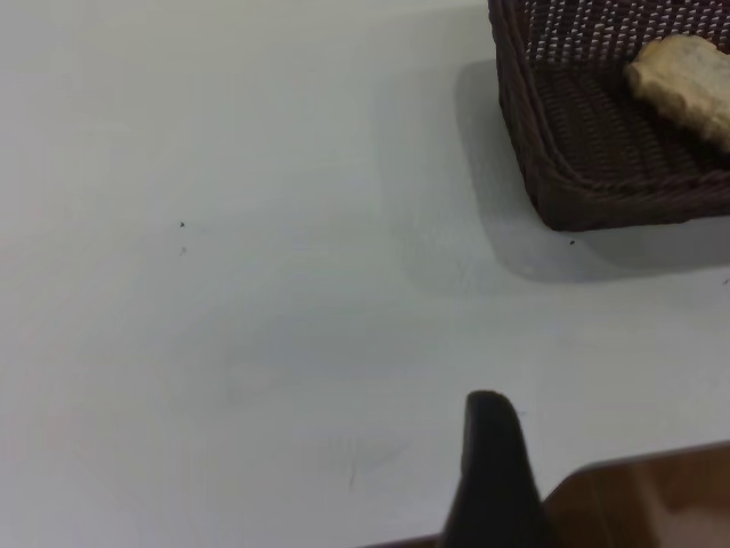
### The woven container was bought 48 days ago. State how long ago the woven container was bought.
48 days ago

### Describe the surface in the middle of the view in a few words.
A smooth white tabletop with small dark specks

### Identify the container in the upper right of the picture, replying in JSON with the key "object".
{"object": "basket"}

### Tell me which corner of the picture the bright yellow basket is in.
The basket is dark brown, not yellow; it's in the top right.

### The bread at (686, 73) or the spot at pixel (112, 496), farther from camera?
The bread at (686, 73).

